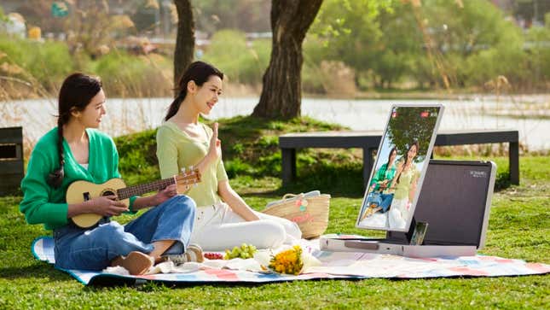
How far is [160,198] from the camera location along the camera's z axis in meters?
8.10

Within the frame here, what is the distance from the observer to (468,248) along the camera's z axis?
8.64 meters

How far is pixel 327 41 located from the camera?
2150 cm

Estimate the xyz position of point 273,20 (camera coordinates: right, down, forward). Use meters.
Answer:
(-0.02, -1.55, 17.76)

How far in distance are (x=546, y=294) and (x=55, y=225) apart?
2.53 metres

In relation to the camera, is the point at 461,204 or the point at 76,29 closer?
the point at 461,204

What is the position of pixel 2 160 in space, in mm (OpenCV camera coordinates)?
(-2491, 55, 14108)

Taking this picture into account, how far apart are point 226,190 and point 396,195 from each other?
44.4 inches

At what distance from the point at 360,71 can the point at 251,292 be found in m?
43.6

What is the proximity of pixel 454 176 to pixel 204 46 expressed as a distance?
41642 millimetres

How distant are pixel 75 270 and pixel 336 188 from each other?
21.8 ft

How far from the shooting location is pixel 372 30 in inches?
1946

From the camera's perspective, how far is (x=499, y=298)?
269 inches

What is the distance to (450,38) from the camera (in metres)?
48.7

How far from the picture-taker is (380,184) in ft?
29.6

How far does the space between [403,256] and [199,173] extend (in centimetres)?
131

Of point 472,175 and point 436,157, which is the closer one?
point 472,175

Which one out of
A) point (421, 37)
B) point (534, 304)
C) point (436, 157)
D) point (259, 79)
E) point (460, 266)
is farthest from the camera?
point (421, 37)

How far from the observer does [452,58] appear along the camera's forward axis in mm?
44857

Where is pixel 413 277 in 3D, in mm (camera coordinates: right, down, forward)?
(690, 609, 7699)

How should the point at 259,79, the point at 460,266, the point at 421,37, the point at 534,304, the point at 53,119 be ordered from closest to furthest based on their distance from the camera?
the point at 534,304
the point at 460,266
the point at 53,119
the point at 259,79
the point at 421,37

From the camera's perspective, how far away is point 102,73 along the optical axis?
36.0m

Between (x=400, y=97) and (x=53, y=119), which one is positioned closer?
(x=53, y=119)
